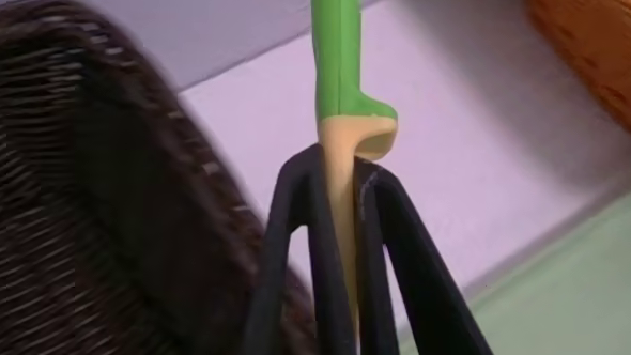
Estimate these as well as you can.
1. What distance separates pixel (168, 40) from the camera?
(A) 57.2 centimeters (B) 31.9 centimeters (C) 9.9 centimeters (D) 17.7 centimeters
B
2. What distance separates pixel (485, 62) from the camera?
(A) 39.5 centimeters (B) 161.8 centimeters (C) 79.9 centimeters
A
3. What distance separates pixel (14, 132) from the camera?
(A) 14.8 centimeters (B) 27.1 centimeters
B
4. What distance separates pixel (441, 148) from the camera?
(A) 19.8 centimeters (B) 5.8 centimeters (C) 10.7 centimeters (D) 36.6 centimeters
D
5. What distance separates pixel (473, 37) from the camera?
(A) 82.1 centimeters (B) 40.1 centimeters
B
6. What distance separates pixel (470, 352) from the camera?
(A) 19.3 centimeters (B) 28.3 centimeters (C) 9.0 centimeters (D) 13.2 centimeters
C
7. Roughly how far is pixel (317, 180) from pixel (473, 37) in the actual scene?
(A) 30.9 centimeters (B) 98.0 centimeters (C) 45.4 centimeters (D) 66.7 centimeters
A
8. Depth estimate for pixel (317, 180), please.
(A) 21.2 centimeters (B) 11.6 centimeters
B
